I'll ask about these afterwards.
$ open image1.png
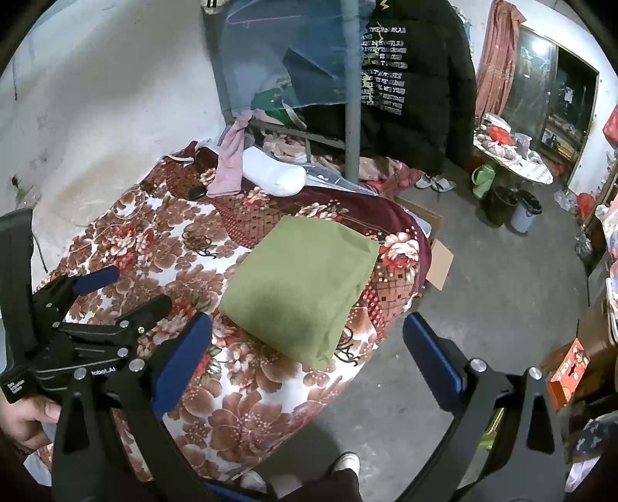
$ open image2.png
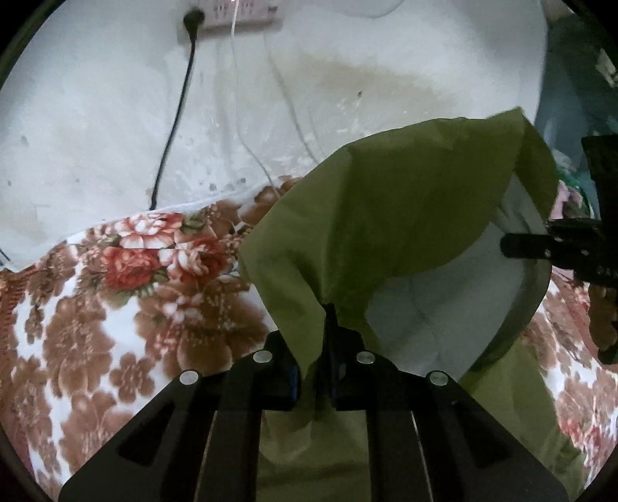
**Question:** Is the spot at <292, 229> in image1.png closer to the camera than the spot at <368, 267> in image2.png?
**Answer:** No

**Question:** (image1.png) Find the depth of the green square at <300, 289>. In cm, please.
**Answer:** Approx. 55.9 cm

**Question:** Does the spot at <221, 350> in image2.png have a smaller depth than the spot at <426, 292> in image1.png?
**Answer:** Yes

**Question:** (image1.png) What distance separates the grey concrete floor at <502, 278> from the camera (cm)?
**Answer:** Approx. 121.0 cm

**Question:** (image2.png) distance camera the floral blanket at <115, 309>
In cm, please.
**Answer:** Approx. 29.2 cm

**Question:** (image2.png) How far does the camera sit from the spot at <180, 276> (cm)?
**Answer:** Approx. 35.6 cm

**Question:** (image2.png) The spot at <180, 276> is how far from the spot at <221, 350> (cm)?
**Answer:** Approx. 14.9 cm

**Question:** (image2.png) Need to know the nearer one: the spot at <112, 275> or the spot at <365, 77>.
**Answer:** The spot at <112, 275>

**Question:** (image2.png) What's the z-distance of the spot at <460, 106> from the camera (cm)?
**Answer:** Approx. 47.8 cm

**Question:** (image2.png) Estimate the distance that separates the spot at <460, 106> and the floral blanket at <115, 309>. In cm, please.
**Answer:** Approx. 92.2 cm

